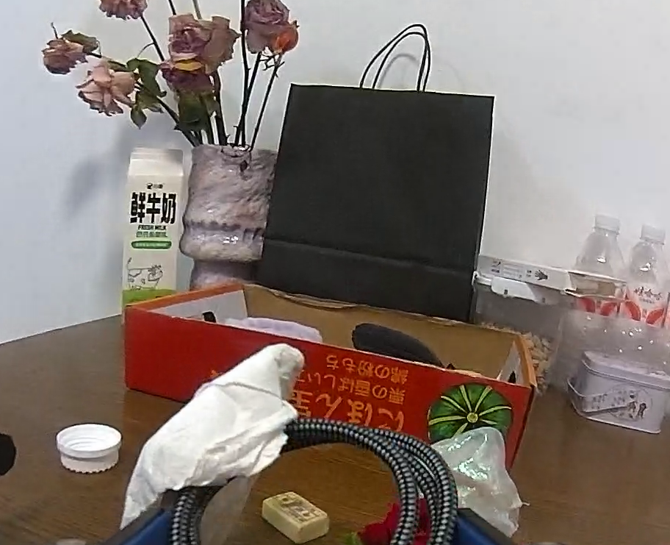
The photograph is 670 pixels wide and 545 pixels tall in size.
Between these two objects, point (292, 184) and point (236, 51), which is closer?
point (292, 184)

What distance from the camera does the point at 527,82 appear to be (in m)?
0.668

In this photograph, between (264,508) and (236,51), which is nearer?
(264,508)

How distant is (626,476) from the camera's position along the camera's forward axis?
1.258 feet

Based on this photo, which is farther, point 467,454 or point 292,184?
point 292,184

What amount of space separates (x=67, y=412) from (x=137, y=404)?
5.9cm

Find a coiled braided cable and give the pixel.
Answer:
(402, 483)

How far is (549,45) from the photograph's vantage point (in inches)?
25.76

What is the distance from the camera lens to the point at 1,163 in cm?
97.2

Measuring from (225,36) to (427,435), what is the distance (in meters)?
0.489

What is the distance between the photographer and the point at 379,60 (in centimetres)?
72.7

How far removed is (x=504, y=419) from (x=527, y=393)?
0.025 metres

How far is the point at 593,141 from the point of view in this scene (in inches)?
25.39

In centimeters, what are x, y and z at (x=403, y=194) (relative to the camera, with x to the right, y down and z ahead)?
(7.7, -8.9, 61.2)

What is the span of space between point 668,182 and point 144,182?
670 millimetres

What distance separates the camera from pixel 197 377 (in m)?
0.416

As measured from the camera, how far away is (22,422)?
1.115ft

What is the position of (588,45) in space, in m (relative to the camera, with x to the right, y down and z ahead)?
(0.336, -0.321, 0.638)
